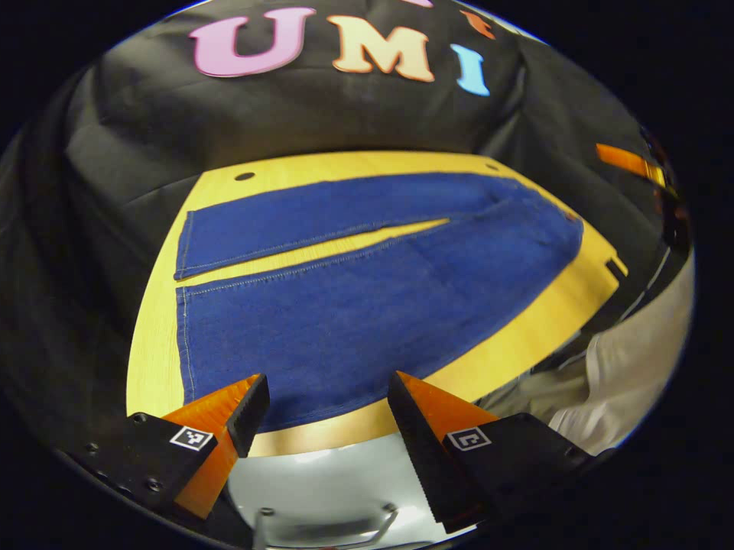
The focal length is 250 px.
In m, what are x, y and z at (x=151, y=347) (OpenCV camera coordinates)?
(-0.181, 0.071, 0.140)

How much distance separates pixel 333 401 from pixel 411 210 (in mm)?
277

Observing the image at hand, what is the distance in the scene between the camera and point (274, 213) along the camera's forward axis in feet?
0.96

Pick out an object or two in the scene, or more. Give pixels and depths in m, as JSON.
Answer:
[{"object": "yellow wooden table", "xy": [154, 367], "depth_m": 0.128}]

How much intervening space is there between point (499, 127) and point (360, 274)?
2.473 feet

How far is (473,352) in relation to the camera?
17.7 centimetres

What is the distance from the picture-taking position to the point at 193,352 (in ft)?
0.49

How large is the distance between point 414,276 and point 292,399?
16.2 cm

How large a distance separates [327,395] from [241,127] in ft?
1.96

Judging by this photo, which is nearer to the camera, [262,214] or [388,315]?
[388,315]

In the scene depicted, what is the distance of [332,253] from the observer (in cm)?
24.4

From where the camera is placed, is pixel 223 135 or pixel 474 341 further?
pixel 223 135

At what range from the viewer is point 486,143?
619 mm

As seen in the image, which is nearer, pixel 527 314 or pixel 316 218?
pixel 527 314

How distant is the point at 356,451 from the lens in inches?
4.61

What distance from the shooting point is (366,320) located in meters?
0.19

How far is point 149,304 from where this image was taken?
0.17m

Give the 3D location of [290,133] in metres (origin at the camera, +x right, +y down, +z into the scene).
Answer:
(-0.164, -0.380, 0.462)
